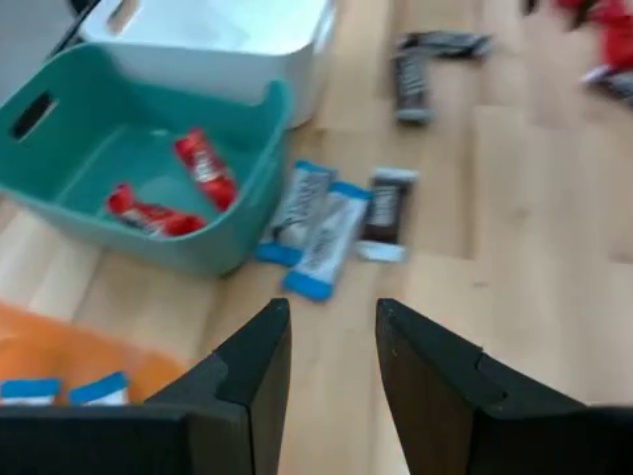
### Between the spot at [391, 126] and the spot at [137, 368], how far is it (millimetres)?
272 mm.

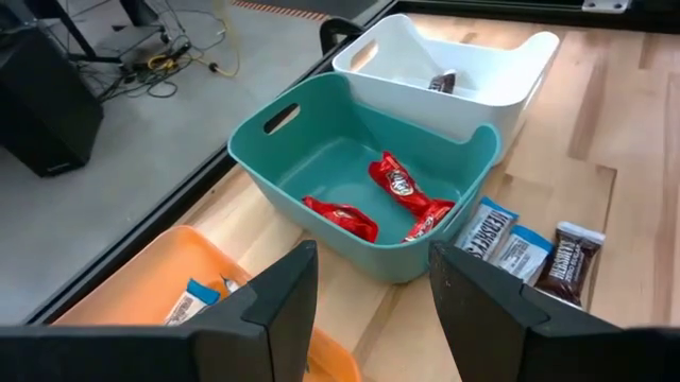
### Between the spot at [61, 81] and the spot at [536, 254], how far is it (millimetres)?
2528 mm.

